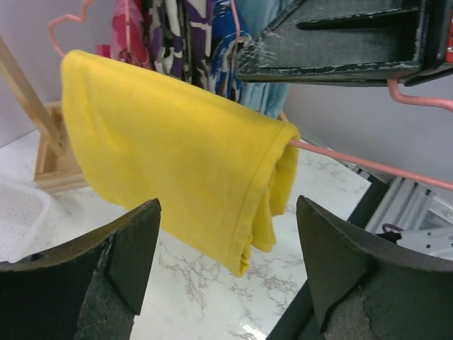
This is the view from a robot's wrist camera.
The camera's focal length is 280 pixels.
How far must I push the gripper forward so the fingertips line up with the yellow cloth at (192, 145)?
7.6 cm
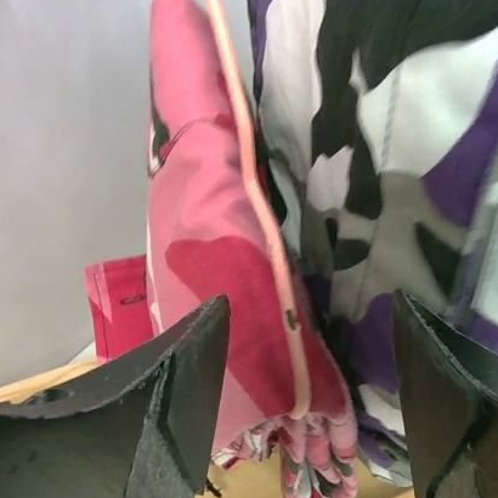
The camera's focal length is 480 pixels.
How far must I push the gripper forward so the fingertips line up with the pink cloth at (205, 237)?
3.6 cm
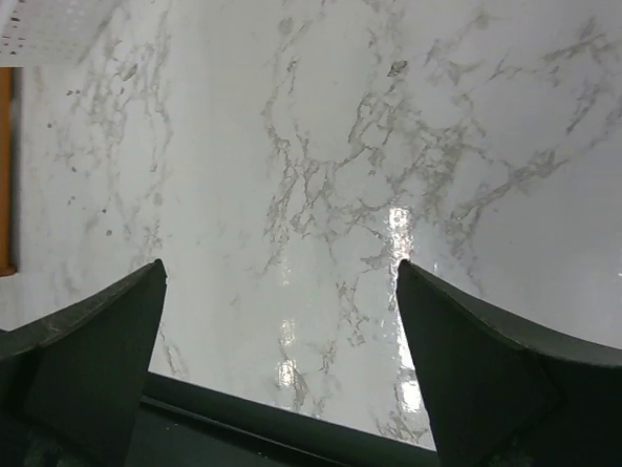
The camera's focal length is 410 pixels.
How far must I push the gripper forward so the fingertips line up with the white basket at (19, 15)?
27.9 cm
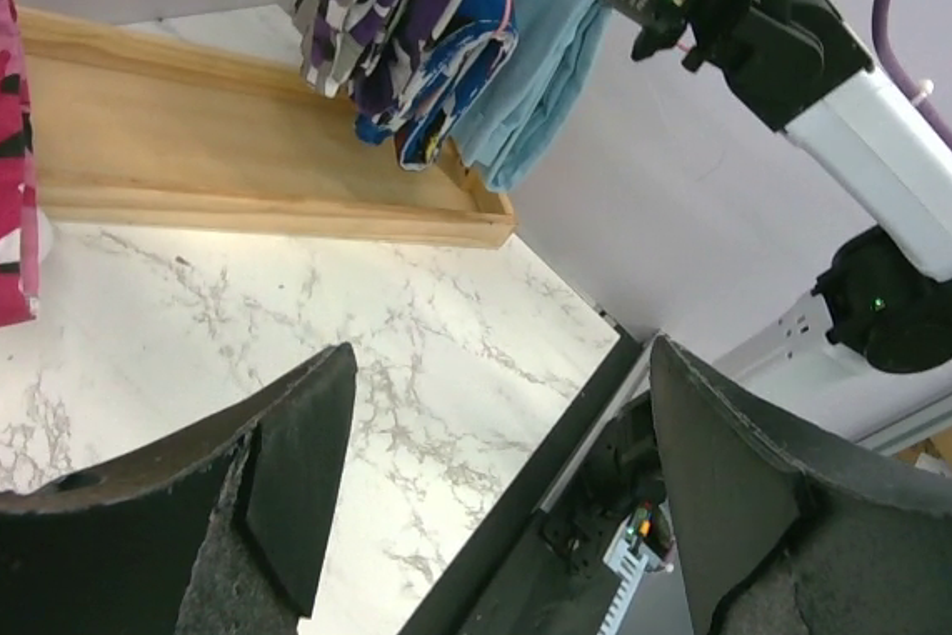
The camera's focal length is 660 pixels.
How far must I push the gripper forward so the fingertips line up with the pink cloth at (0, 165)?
24.9 cm
